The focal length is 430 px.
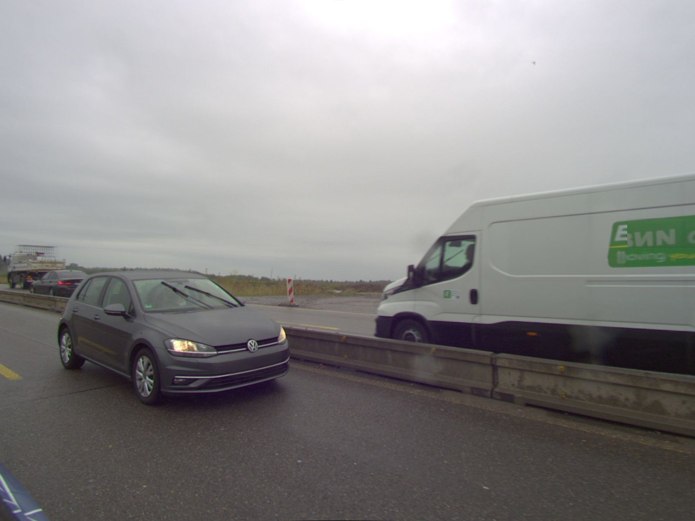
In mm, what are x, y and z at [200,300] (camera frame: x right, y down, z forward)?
(-2296, 609, 6754)

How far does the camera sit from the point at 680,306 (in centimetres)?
490

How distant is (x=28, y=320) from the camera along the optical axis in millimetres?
12859

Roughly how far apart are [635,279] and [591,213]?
925 millimetres

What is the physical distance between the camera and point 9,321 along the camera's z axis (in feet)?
41.6

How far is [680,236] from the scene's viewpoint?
492 cm

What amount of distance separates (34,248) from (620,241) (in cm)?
3910

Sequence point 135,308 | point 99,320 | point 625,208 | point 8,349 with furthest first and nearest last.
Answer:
point 8,349, point 135,308, point 99,320, point 625,208

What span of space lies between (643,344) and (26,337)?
11799mm

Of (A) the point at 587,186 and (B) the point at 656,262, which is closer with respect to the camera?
(B) the point at 656,262

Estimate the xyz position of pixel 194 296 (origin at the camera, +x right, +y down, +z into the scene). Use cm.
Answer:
(-243, 55, 686)

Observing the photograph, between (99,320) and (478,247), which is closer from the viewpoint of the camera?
(99,320)

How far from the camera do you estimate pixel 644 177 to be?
5163mm

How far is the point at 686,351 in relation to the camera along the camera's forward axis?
15.6ft

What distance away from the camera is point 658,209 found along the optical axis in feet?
16.6

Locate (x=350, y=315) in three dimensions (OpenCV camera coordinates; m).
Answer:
(0.09, 1.84, 14.91)

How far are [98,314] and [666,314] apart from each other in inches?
273

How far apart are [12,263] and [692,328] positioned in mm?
42600

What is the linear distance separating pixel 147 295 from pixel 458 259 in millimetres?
5051

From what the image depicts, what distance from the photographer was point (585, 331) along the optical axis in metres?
5.45

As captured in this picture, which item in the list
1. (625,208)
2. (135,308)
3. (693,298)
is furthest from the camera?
(135,308)

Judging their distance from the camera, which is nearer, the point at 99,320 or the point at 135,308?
the point at 99,320

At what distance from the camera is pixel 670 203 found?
4.99 m
